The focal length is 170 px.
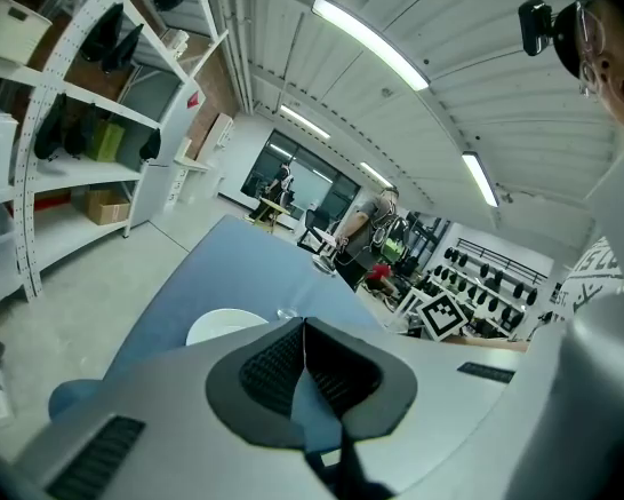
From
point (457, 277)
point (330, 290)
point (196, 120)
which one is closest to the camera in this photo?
point (330, 290)

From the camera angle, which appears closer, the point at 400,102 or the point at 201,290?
the point at 201,290

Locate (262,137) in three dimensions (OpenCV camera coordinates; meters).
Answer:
(-1.316, -3.003, 3.938)

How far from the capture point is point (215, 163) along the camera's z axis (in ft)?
11.247

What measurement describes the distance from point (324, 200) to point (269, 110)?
293.5cm

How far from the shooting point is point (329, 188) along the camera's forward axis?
14.909 ft

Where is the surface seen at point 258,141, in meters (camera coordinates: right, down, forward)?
(-1.408, -2.905, 3.948)

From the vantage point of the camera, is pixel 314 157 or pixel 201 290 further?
pixel 314 157

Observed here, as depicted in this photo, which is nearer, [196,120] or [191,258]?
[191,258]

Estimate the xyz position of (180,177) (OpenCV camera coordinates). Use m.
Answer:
(-1.719, -0.911, 1.762)

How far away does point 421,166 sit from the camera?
292.1cm

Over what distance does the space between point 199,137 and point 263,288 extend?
366.3 centimetres

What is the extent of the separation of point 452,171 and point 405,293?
287.7 cm

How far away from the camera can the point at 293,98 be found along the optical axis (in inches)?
97.42

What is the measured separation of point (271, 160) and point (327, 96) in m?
2.369

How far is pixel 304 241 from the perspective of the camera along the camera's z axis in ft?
8.621

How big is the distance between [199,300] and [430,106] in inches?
94.96

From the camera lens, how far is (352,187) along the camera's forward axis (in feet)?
15.176

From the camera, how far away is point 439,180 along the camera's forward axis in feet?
9.691

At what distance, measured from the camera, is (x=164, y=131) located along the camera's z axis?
0.903 meters

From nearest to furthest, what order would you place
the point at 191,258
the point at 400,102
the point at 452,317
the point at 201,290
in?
1. the point at 452,317
2. the point at 201,290
3. the point at 191,258
4. the point at 400,102

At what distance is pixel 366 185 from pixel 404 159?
66.34 inches

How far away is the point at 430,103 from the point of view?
128.1 centimetres
